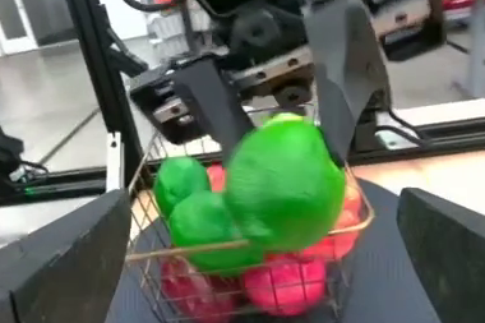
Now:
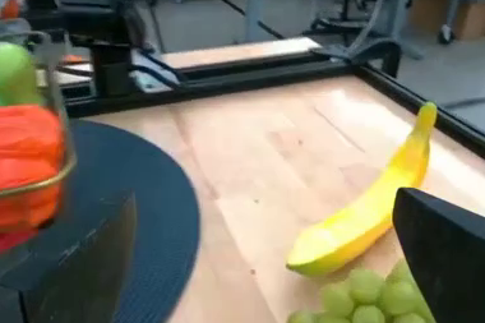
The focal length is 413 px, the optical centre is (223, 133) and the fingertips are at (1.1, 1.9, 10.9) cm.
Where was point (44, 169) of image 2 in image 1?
[349, 217]
